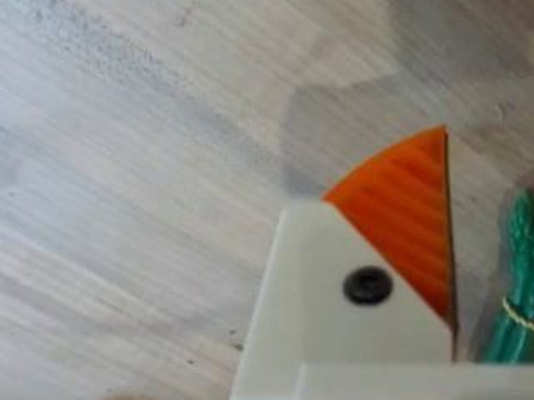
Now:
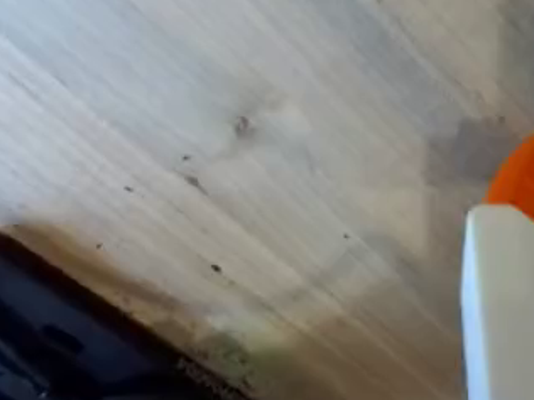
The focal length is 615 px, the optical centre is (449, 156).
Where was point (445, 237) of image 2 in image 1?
hidden
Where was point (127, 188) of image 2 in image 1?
[190, 361]
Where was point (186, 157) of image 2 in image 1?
[233, 331]
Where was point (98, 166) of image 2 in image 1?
[167, 349]
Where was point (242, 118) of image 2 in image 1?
hidden
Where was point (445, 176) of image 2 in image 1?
hidden
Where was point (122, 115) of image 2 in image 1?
[183, 311]
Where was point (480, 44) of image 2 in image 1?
hidden
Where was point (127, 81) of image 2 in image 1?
[186, 287]
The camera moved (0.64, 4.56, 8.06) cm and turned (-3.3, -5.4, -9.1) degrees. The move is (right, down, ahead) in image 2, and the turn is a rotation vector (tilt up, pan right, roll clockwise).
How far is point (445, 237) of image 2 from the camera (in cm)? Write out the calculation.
Same point in image 1: hidden, so can't triangulate
Depth ≈ 20.6 cm
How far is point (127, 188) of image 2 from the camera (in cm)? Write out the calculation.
Same point in image 1: (190, 361)
Lens distortion: small
Without the rotation = (190, 361) rotated by (3.3, 5.4, 9.1) degrees = (234, 279)
Parallax in x = 234 - 127 = 107 px
Pixels from centre = 234 - 449 = -215 px
Depth = (focal length × move right - pixels from centre × move ahead) / parallax = (615 × 0.64 - (-215) × 8.06) / 107 = (393.6 - (-1732.9)) / 107 = 2126.5 / 107 = 19.9 cm
